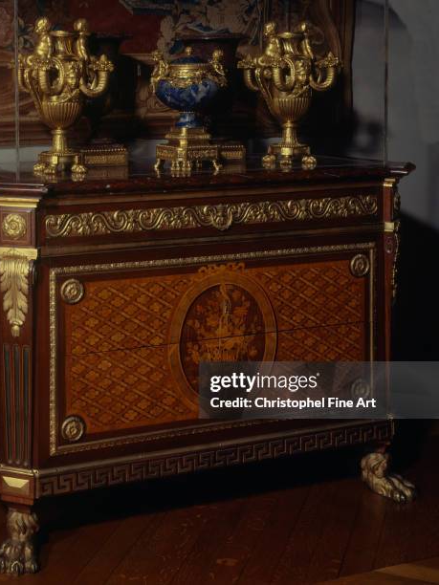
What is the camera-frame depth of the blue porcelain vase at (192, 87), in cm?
371.9
